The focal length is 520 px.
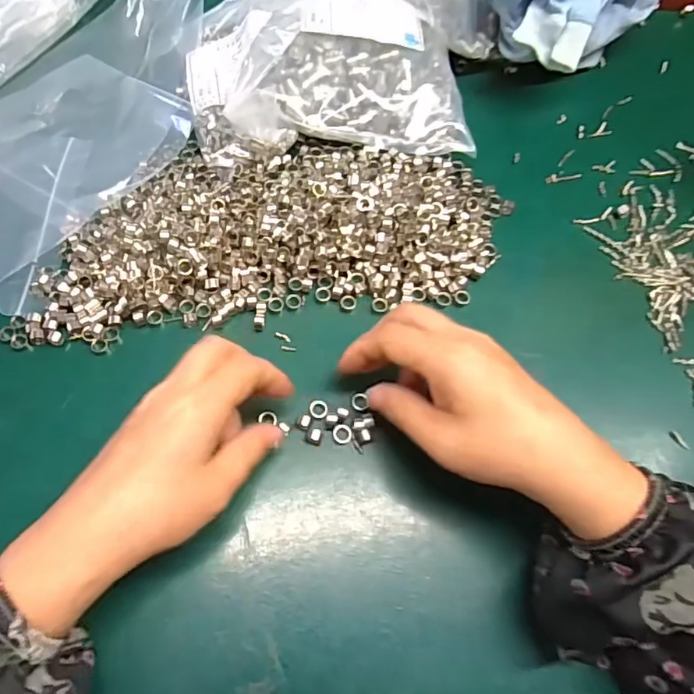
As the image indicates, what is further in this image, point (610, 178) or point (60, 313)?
point (610, 178)

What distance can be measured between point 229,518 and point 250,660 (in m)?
0.066

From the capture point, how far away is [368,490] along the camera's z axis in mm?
299

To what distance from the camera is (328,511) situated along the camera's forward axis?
0.289 m

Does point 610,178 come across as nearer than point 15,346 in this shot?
No

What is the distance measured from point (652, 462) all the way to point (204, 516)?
0.256 m

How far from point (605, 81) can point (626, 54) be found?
49 mm

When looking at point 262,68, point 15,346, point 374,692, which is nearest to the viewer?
point 374,692

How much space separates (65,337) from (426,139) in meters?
0.296

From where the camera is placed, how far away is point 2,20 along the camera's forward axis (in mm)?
370

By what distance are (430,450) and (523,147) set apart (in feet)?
0.972

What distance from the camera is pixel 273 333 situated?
33.2 cm

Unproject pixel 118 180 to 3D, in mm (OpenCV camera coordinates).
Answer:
(-171, -124, 362)

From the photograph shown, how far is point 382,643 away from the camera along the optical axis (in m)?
0.268

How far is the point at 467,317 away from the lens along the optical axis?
359mm

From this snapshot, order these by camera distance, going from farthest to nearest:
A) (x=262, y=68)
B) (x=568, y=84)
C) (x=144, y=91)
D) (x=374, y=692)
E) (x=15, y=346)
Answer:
1. (x=568, y=84)
2. (x=144, y=91)
3. (x=262, y=68)
4. (x=15, y=346)
5. (x=374, y=692)

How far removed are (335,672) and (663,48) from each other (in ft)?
1.940

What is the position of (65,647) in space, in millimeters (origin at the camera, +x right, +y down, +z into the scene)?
(-127, 134, 227)

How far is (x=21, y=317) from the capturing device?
0.309 metres

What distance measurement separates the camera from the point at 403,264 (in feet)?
1.154

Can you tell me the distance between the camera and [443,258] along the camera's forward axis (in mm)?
355

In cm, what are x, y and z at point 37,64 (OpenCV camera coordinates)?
(-26.4, -24.1, 40.0)

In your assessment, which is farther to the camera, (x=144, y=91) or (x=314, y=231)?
(x=144, y=91)
